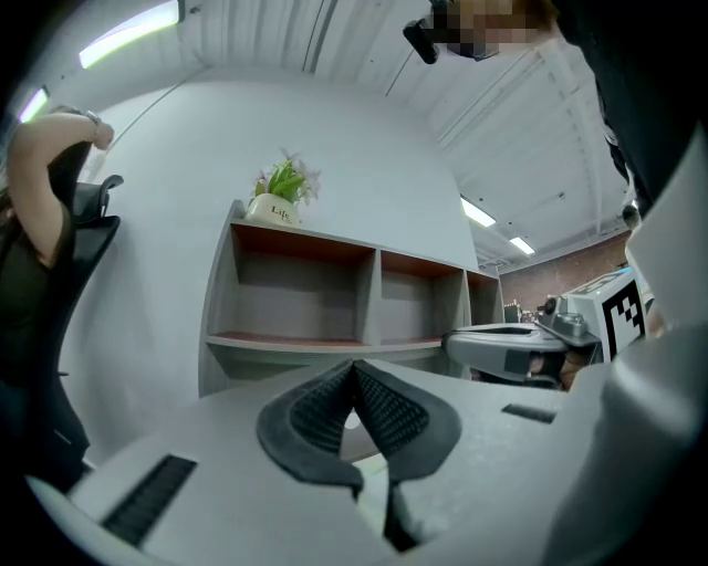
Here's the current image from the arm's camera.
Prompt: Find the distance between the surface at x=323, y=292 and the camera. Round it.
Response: 43 centimetres.

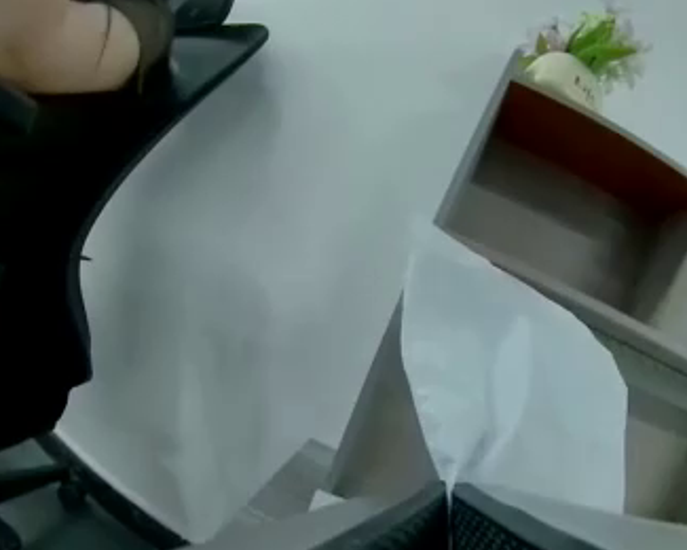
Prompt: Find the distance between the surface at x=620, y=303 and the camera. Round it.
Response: 35 centimetres.

